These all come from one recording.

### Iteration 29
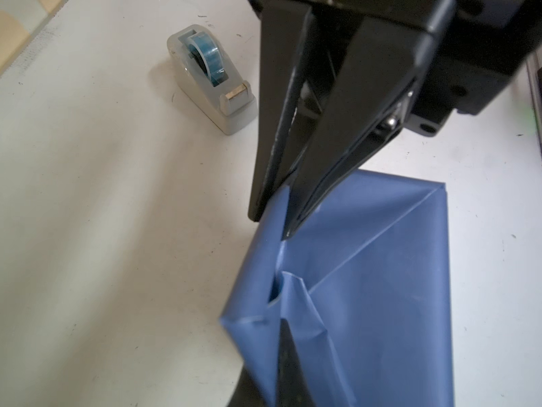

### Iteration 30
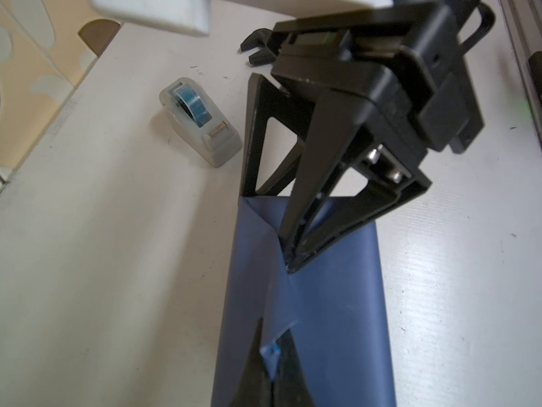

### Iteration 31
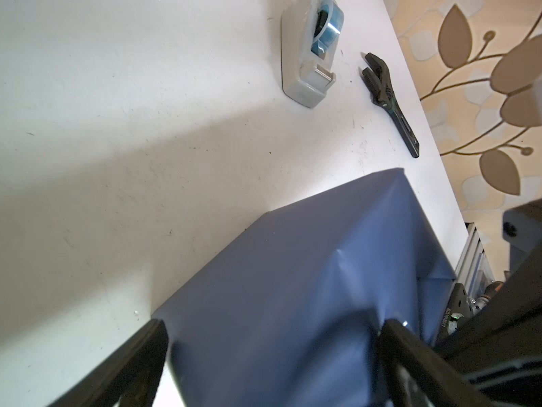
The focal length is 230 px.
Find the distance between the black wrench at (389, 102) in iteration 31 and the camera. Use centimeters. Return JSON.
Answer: {"value_cm": 39.2}
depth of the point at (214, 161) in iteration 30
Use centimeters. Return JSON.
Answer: {"value_cm": 30.0}
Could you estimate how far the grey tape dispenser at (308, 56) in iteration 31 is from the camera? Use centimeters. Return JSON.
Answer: {"value_cm": 25.4}
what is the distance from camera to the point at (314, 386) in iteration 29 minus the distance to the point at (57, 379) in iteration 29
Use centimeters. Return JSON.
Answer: {"value_cm": -10.6}
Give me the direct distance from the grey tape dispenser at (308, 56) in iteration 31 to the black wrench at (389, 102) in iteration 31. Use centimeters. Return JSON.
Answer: {"value_cm": 21.6}
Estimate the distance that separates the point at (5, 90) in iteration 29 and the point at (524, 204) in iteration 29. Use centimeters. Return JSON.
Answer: {"value_cm": 65.2}
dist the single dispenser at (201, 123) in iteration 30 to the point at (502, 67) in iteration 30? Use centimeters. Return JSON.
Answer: {"value_cm": 44.7}
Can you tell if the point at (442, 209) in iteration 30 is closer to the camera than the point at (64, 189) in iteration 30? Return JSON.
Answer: {"value": true}
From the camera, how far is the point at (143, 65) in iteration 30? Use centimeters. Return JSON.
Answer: {"value_cm": 41.3}
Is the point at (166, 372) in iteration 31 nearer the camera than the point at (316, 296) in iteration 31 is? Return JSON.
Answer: {"value": false}
